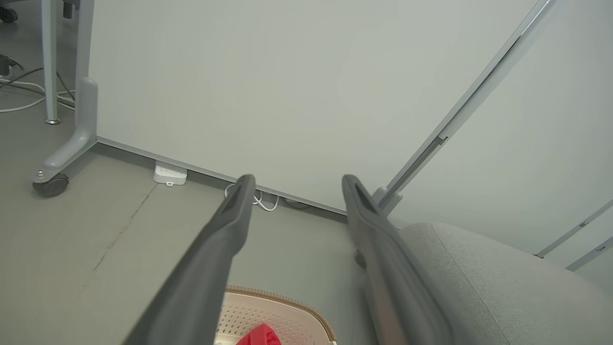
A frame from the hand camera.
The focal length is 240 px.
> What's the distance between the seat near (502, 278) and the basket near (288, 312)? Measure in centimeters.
46
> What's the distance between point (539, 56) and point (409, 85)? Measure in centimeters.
40
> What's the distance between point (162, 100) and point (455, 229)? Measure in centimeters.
86
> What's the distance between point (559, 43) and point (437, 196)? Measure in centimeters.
61
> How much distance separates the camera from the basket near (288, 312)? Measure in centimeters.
46
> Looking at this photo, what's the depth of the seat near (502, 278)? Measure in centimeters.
48
